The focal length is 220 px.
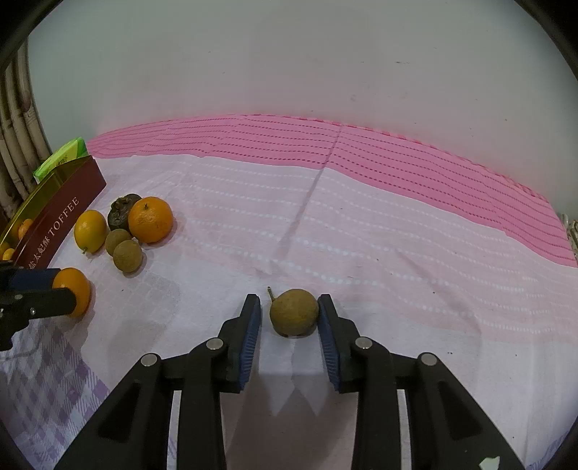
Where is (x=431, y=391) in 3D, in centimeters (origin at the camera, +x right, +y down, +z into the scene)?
(4.5, 4.6, 4.8)

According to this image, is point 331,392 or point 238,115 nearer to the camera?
point 331,392

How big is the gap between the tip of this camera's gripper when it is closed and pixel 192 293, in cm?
6.3

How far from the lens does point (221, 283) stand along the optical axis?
0.137m

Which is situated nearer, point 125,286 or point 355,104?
point 125,286

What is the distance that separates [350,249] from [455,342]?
101 mm

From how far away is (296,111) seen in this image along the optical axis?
308 mm

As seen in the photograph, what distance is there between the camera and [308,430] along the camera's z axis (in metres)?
0.081

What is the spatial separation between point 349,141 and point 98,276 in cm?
31.2

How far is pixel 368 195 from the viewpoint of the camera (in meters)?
0.193

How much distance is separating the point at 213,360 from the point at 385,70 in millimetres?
359

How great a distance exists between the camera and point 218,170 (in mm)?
225

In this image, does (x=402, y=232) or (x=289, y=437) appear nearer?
(x=289, y=437)

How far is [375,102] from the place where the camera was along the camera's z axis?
0.849 feet

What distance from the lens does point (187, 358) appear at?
0.068 meters

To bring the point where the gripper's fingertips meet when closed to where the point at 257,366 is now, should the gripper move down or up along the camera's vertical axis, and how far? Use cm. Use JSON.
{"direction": "down", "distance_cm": 2.7}

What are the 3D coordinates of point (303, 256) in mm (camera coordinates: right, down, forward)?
(11, 8, 148)

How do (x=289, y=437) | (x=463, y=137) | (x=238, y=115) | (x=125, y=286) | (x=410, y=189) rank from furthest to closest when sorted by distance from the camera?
(x=238, y=115), (x=463, y=137), (x=410, y=189), (x=125, y=286), (x=289, y=437)

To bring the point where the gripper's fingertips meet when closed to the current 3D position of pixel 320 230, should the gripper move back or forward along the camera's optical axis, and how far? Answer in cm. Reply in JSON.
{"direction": "forward", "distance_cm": 3.4}

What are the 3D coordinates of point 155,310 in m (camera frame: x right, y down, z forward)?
(-0.087, 0.043, 0.124)

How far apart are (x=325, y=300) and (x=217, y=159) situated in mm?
208

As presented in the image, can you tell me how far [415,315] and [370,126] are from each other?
285mm

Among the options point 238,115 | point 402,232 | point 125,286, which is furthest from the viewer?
point 238,115

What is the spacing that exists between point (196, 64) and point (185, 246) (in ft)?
1.136

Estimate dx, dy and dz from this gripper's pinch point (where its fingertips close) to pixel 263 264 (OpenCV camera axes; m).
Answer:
(-0.017, -0.024, 0.016)

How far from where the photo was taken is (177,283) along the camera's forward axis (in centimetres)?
13.7

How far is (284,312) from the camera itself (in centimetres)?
10.7
